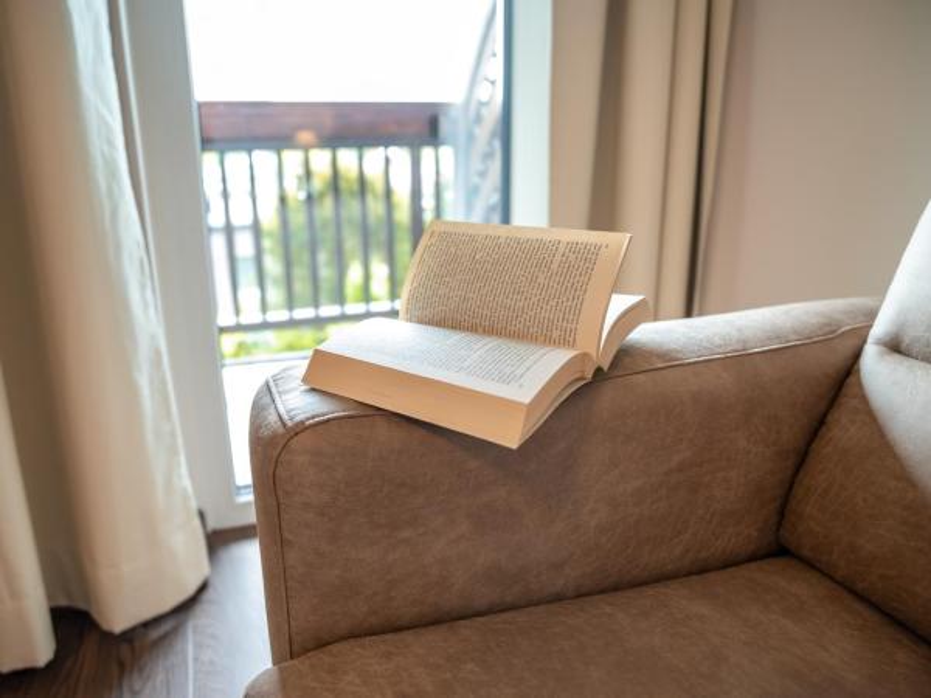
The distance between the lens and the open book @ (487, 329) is 34in.
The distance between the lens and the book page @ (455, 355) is 32in.
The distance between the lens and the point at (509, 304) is 33in.
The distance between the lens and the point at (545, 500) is 33in.
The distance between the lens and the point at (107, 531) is 46in.
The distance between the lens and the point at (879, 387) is 35in.
